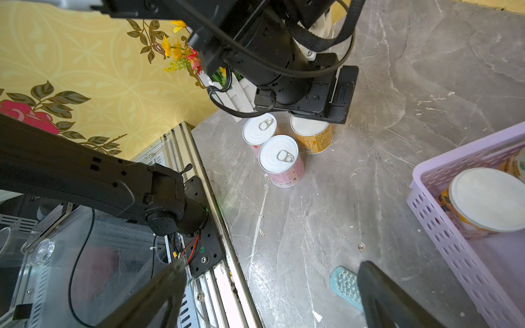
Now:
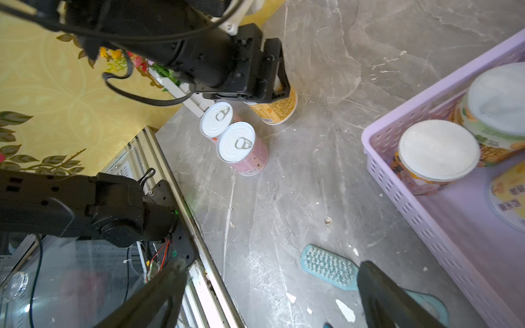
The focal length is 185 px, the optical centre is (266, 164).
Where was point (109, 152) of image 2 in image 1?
[145, 140]
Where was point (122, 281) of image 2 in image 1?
[146, 267]
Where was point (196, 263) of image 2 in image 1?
[222, 263]
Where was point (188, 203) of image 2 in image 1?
[219, 203]
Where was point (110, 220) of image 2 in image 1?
[159, 210]
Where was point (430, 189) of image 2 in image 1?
[476, 235]
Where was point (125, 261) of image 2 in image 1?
[151, 247]
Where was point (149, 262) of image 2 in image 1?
[176, 254]
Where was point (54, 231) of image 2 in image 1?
[113, 211]
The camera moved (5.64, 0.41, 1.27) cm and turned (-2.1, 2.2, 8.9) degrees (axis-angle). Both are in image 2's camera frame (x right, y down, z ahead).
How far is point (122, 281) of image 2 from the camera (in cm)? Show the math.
In image 1: (146, 267)
Lens distortion: small, but non-square pixels can throw off triangulation
Depth ≈ 37.1 cm
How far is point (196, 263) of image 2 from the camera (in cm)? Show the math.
In image 1: (222, 263)
Lens distortion: small, but non-square pixels can throw off triangulation
Depth ≈ 32.7 cm
